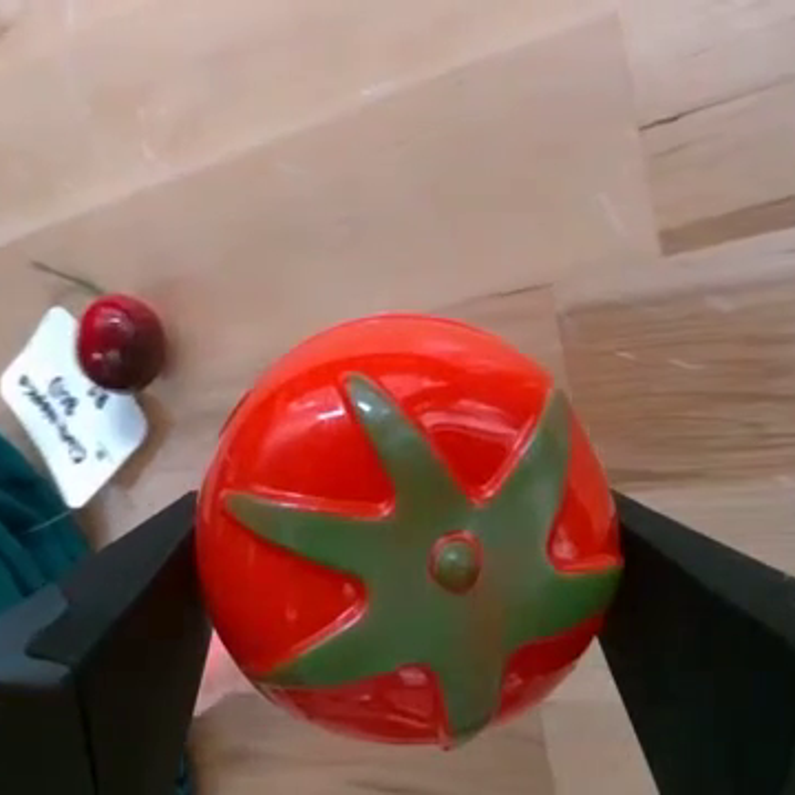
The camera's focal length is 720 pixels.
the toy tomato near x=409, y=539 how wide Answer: Around 0.048 m
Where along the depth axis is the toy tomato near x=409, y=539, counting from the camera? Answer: Around 0.077 m
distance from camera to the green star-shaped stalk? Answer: Around 0.078 m
